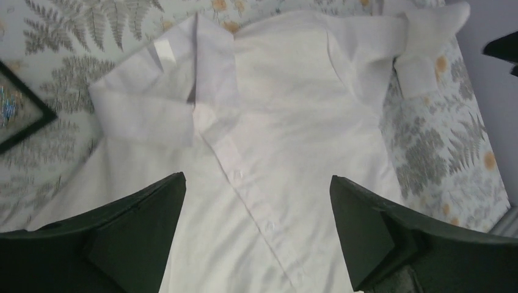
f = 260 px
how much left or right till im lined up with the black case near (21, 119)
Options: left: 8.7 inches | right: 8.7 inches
left: 8.7 inches
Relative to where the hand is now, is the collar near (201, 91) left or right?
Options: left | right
left
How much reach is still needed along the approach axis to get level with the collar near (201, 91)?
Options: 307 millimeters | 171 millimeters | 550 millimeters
171 millimeters
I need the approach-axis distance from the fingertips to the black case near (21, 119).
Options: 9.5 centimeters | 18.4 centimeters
9.5 centimeters
